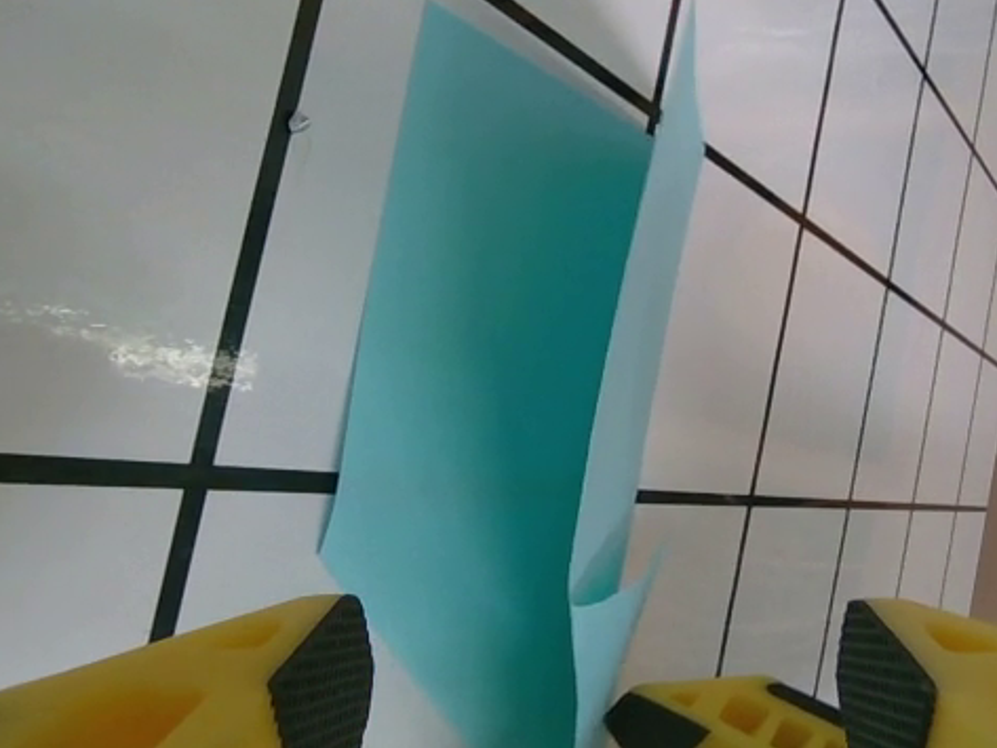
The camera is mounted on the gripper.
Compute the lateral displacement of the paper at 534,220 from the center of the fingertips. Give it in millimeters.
15 millimeters left.

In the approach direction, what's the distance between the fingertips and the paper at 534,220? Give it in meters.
0.109 meters.

